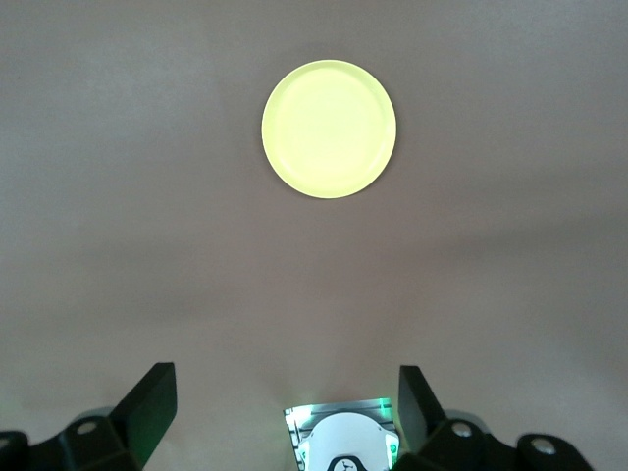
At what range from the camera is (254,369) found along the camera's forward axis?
672mm

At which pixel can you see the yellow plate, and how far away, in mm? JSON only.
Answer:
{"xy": [329, 129], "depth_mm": 534}

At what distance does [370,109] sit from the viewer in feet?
1.709

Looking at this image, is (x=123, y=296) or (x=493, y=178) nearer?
(x=493, y=178)

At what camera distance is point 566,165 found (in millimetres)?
537

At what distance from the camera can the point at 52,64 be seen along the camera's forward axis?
0.525m

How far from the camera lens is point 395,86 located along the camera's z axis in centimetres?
51.5

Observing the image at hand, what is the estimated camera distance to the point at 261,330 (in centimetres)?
64.5

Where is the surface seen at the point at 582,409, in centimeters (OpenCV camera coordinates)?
(47.3, 30.7, 66.9)

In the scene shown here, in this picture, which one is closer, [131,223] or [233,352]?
[131,223]

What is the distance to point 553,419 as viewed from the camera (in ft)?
2.223

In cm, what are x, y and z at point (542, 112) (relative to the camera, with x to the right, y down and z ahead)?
(31.0, -17.1, 51.6)

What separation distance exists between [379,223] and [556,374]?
1.364ft

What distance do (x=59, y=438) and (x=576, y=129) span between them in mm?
634

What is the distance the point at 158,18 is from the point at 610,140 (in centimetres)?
64.0

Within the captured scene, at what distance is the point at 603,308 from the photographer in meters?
0.605

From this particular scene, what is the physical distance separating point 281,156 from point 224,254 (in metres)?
0.183

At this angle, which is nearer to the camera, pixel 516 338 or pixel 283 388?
pixel 516 338
